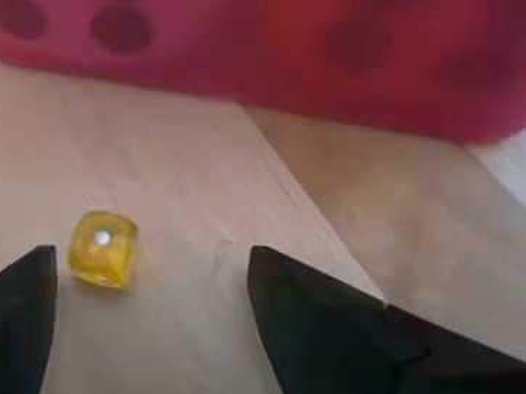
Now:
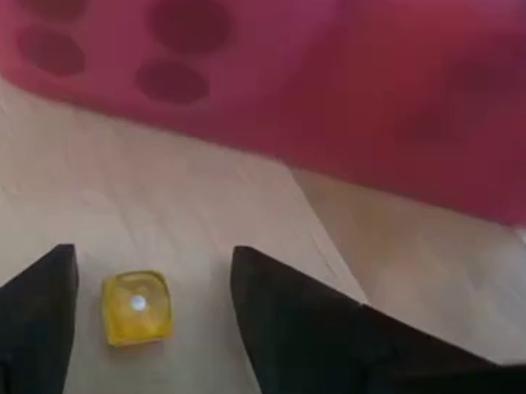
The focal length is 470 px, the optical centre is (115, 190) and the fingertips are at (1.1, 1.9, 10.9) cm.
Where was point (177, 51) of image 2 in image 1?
out of view
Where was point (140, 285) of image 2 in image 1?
[104, 223]
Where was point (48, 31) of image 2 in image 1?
out of view
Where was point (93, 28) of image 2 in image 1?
out of view
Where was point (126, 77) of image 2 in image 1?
[83, 30]
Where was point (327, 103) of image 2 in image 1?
[254, 36]
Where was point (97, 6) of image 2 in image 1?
out of view
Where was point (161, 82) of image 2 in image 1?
[113, 31]
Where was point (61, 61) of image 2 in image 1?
[25, 23]
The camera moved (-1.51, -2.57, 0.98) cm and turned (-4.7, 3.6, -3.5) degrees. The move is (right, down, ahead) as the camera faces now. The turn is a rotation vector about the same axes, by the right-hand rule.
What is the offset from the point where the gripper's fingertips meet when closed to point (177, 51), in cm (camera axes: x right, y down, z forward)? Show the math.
In image 1: out of view, so can't triangulate
Depth by eye ≈ 9.8 cm
Right of the camera = (x - centre x) * depth / focal length = (177 - 115) * 9.8 / 470 = 1.3 cm
Down from the camera = (y - centre y) * depth / focal length = (51 - 190) * 9.8 / 470 = -2.9 cm
From the fingertips = (right, down, depth) - fingertips = (1.3, -2.9, 9.8) - (1.1, 1.9, 10.9) = (0.2, -4.8, -1.1) cm
Would the fingertips close on that exact spot? no
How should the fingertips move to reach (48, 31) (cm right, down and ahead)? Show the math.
In image 1: out of view, so can't triangulate
Depth by eye ≈ 10.4 cm
Right of the camera = (x - centre x) * depth / focal length = (48 - 115) * 10.4 / 470 = -1.5 cm
Down from the camera = (y - centre y) * depth / focal length = (31 - 190) * 10.4 / 470 = -3.5 cm
From the fingertips = (right, down, depth) - fingertips = (-1.5, -3.5, 10.4) - (1.1, 1.9, 10.9) = (-2.6, -5.4, -0.5) cm
Would the fingertips close on that exact spot? no
